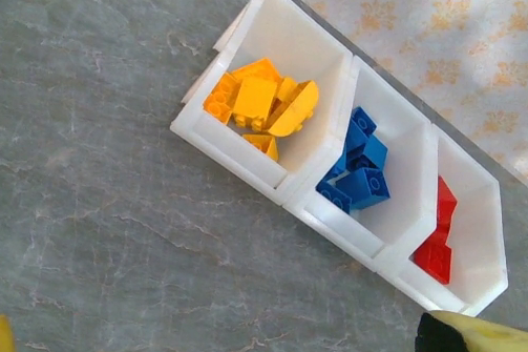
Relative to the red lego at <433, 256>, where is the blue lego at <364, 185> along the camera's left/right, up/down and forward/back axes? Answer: Left by 9.4 centimeters, up by 8.0 centimeters and back by 4.5 centimeters.
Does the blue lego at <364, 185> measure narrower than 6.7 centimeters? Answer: Yes.
